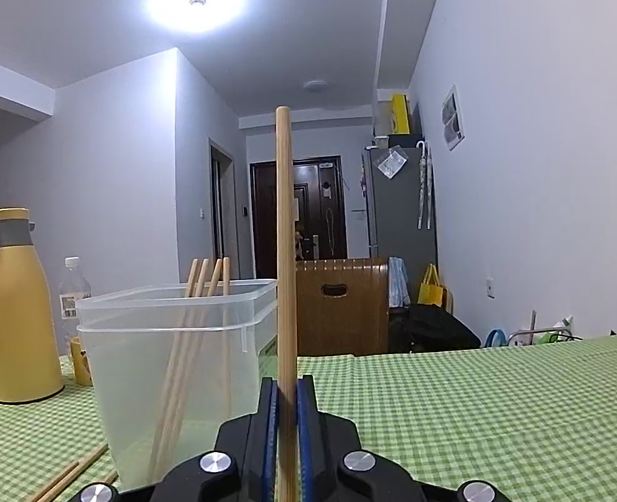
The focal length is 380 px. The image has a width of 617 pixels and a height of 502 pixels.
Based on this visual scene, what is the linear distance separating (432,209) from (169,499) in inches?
125.95

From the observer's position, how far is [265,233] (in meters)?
4.967

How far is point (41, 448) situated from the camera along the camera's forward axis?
12.67 inches

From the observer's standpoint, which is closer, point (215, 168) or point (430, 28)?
point (430, 28)

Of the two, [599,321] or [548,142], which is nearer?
[599,321]

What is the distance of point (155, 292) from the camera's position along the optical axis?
382 millimetres

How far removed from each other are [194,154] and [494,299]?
2.651 metres

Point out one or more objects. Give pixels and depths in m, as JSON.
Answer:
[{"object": "plastic container", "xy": [172, 376], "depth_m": 0.246}, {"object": "desk", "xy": [540, 438], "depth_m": 0.315}]

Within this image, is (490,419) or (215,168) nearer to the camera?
(490,419)

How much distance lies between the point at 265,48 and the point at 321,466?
3.516 meters

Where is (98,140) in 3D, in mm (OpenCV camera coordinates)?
(-1763, -983, 2833)

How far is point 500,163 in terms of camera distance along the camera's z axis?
158.8 cm

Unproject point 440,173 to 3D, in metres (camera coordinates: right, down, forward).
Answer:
(0.987, -0.594, 2.722)

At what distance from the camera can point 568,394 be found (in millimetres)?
407

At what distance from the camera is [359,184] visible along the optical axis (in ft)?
15.948

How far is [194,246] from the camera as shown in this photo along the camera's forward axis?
3.126 metres

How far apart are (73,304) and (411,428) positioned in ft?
2.113

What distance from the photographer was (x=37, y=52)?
7.381ft
